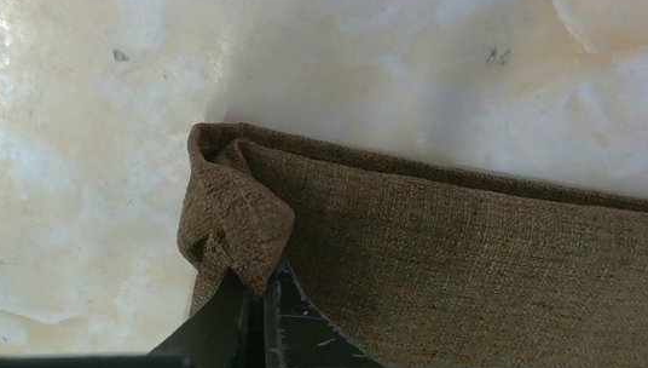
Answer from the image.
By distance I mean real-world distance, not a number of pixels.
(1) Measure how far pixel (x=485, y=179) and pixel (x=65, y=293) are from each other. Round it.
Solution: about 13 cm
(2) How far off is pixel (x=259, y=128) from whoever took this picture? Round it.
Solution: about 15 cm
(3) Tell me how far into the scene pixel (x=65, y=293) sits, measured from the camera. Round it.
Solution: about 16 cm
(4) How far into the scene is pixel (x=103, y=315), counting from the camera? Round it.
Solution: about 16 cm
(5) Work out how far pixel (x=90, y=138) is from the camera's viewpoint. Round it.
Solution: about 14 cm
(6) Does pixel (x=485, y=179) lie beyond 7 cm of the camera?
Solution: yes
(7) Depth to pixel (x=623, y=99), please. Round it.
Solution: about 15 cm
